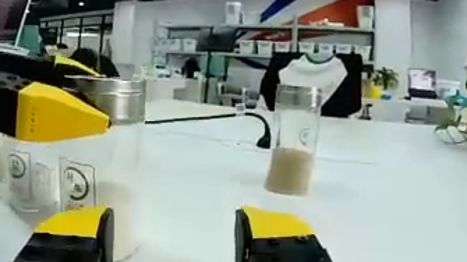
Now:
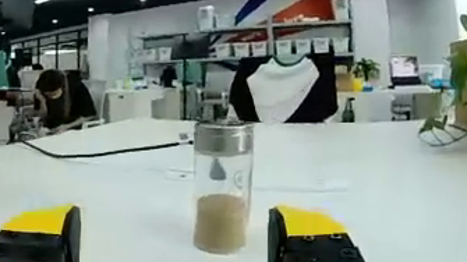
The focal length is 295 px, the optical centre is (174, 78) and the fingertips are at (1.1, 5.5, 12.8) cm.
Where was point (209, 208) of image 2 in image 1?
[282, 156]
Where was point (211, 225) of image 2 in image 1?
[283, 168]
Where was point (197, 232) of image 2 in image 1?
[269, 176]
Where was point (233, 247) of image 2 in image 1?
[300, 190]
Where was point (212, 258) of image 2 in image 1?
[281, 200]
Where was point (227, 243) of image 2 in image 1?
[296, 186]
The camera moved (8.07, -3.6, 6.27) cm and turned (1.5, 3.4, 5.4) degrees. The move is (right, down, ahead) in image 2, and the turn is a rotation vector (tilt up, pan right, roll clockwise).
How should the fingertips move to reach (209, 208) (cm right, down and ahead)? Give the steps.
Match in image 1: (282, 156)
Lens distortion: too large to triangulate
Depth ≈ 24.5 cm
Right of the camera ≈ 3.1 cm
Down from the camera ≈ 11.7 cm
From the fingertips = (right, down, depth) - fingertips = (3.1, 11.7, 24.5) - (1.1, 5.5, 12.8) = (2.0, 6.2, 11.7) cm
Between the fingers? no
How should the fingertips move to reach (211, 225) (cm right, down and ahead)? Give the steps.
Match in image 1: (283, 168)
Lens distortion: too large to triangulate
Depth ≈ 24.3 cm
Right of the camera ≈ 3.3 cm
Down from the camera ≈ 13.4 cm
From the fingertips = (right, down, depth) - fingertips = (3.3, 13.4, 24.3) - (1.1, 5.5, 12.8) = (2.2, 7.9, 11.5) cm
Between the fingers? no
